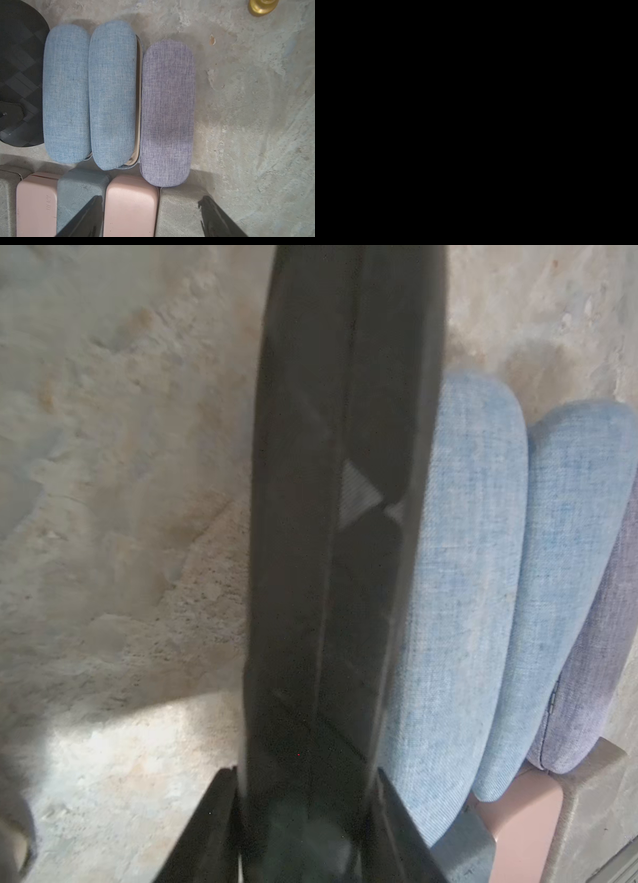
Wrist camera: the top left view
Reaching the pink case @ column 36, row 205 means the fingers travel 6 inches left, 4 inches down and 2 inches forward.
